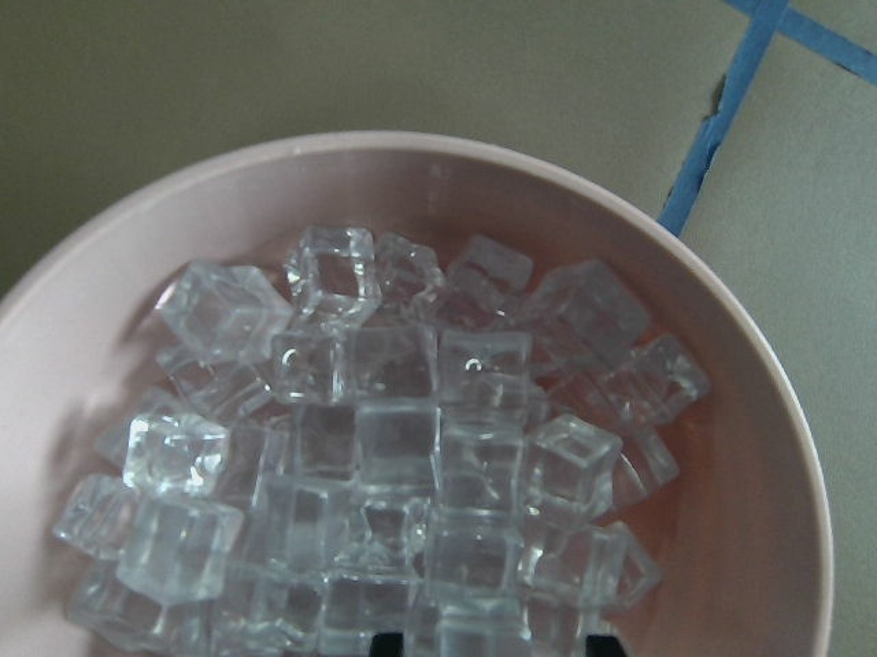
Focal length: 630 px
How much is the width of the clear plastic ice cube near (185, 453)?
0.024 m
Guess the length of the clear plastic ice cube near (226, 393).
0.030 m
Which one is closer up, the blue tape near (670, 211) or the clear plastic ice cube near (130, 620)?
The clear plastic ice cube
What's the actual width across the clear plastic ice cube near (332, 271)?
0.024 m
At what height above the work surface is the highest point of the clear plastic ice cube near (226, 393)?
0.057 m
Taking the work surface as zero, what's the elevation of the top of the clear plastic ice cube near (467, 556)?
0.063 m
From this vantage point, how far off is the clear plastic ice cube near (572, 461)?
0.176 m
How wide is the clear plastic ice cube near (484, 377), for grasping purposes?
0.024 m
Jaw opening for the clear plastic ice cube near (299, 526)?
0.026 m
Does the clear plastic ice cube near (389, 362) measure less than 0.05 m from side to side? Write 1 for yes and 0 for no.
1
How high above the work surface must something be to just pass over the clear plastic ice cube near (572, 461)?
0.061 m
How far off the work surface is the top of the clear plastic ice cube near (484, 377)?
0.061 m
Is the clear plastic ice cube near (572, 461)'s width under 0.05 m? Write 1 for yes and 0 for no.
1
